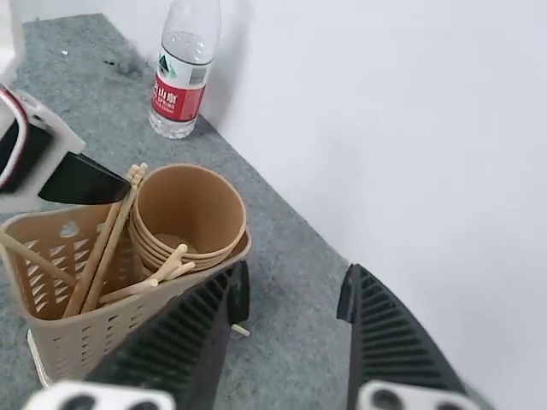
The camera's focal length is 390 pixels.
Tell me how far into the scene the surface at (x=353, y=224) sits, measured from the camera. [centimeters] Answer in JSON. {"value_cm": 49.9}
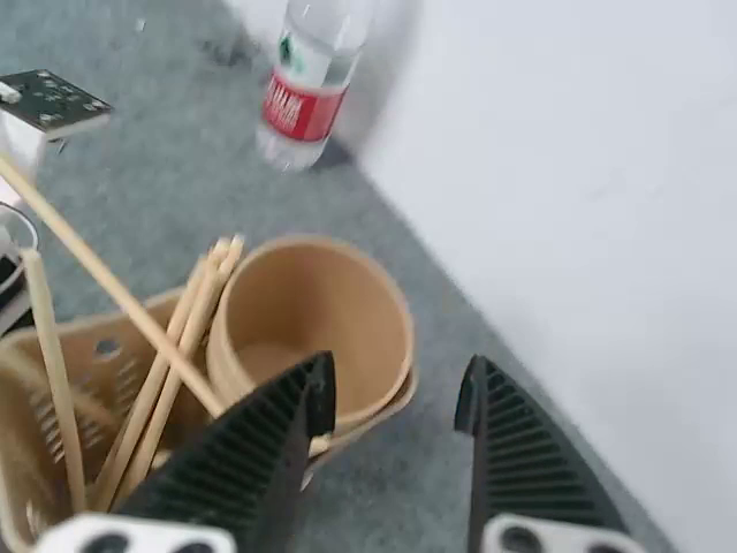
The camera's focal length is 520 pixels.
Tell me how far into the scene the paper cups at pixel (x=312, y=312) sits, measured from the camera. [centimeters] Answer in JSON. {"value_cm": 24.3}
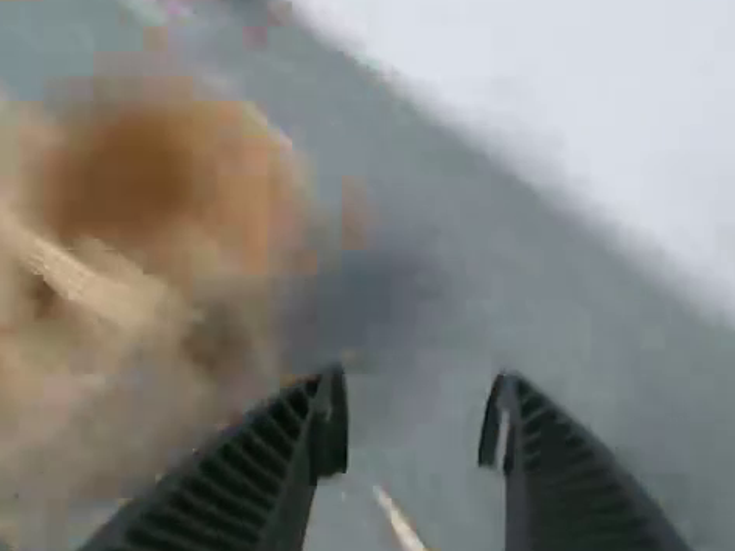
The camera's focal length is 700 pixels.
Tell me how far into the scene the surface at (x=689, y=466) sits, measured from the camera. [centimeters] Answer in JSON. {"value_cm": 36.8}
